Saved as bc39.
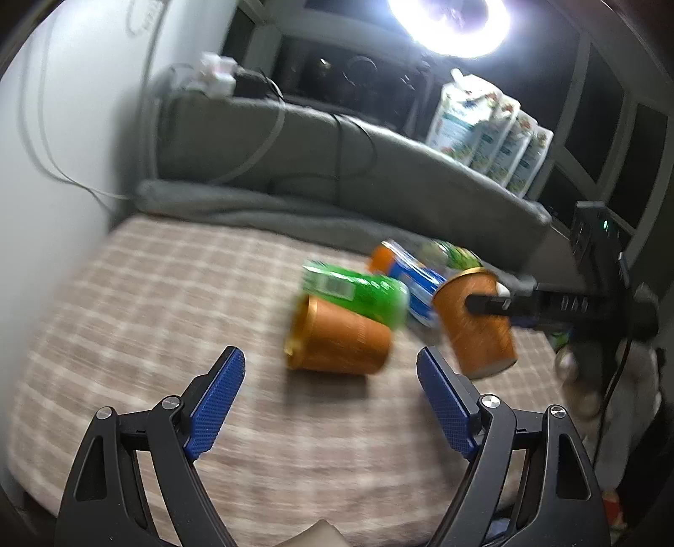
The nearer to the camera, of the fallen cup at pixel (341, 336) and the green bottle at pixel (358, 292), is the fallen cup.
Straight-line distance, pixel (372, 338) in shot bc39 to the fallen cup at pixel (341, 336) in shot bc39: 31 mm.
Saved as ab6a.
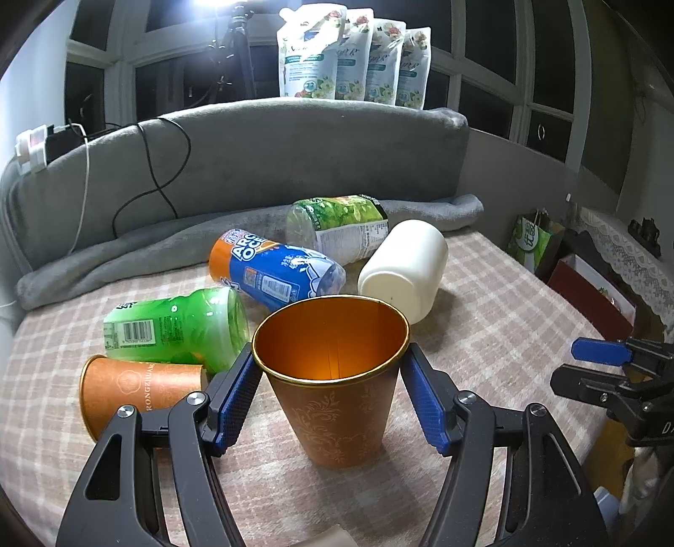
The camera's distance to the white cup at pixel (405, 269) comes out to 199 mm.
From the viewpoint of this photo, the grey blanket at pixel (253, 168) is 305 mm away.
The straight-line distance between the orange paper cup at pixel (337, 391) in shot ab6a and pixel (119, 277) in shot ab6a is 341 mm.
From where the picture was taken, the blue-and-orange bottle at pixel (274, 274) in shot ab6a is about 207 mm away.
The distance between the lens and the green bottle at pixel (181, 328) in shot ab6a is 152 mm.
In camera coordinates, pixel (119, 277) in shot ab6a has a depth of 261 mm.
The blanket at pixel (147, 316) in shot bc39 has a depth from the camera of 215 mm.
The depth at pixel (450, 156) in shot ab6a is 391 mm.
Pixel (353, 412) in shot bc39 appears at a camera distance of 212 mm.
